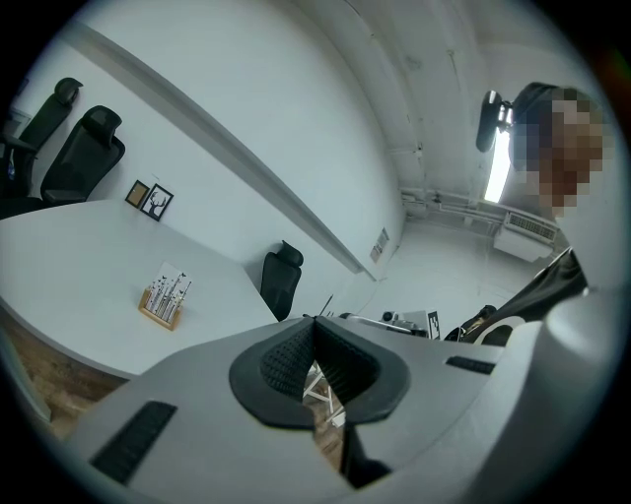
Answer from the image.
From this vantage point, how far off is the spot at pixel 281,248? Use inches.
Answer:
~48.2 in
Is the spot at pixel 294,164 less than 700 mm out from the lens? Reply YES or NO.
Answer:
NO
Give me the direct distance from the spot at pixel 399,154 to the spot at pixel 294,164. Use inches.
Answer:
~64.3 in
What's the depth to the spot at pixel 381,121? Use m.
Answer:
~1.486 m
